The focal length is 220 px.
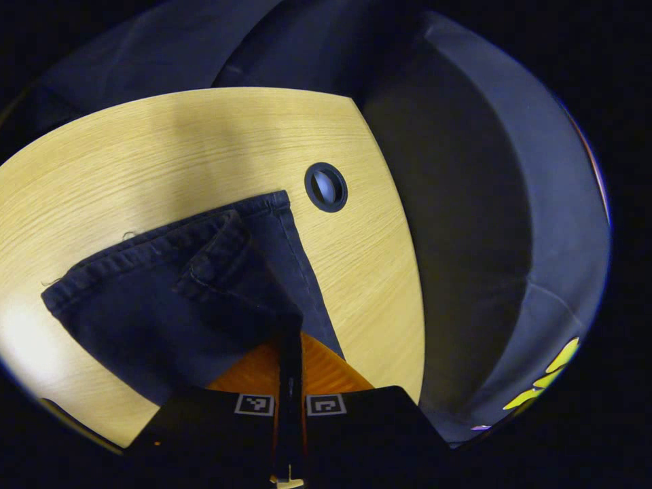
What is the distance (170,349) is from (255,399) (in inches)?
3.66

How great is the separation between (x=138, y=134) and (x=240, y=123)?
97 millimetres

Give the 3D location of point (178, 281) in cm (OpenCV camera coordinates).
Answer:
(-9.7, 2.8, 11.8)

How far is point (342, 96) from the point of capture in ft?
0.904

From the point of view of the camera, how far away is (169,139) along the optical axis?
121 millimetres

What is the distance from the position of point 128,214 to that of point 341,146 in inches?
9.56

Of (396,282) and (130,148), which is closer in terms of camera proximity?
(130,148)

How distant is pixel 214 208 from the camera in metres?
0.146

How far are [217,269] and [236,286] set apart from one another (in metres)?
0.021

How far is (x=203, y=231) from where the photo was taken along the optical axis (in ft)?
0.436

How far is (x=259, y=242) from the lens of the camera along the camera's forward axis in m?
0.163

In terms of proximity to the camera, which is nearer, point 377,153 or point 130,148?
point 130,148

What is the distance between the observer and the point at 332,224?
0.222 m

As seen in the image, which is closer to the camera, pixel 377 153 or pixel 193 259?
pixel 193 259

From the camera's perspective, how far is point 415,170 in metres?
0.264

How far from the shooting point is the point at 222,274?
0.139 m

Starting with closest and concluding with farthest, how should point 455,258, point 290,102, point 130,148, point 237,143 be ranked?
point 130,148, point 237,143, point 290,102, point 455,258

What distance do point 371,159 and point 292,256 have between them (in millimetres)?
206

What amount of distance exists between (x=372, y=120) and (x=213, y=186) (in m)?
0.260

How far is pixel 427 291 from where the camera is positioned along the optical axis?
0.333m

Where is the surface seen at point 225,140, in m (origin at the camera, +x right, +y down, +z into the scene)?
(-0.084, -0.105, 0.154)

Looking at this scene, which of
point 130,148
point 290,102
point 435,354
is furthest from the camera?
point 435,354

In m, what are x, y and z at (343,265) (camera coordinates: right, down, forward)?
(0.019, 0.025, 0.227)
